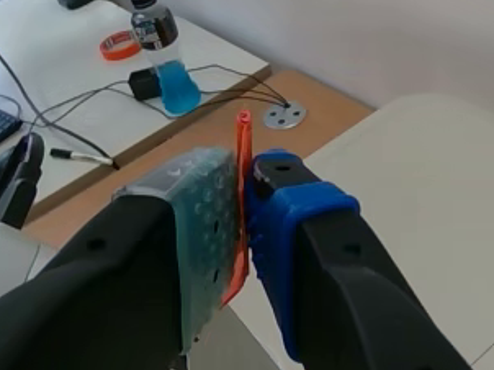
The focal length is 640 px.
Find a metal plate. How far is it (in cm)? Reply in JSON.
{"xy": [290, 117], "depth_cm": 110.1}
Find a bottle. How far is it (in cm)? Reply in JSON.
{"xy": [156, 30], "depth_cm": 105.2}
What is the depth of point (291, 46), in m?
1.172
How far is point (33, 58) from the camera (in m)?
1.437
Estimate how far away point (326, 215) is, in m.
0.103
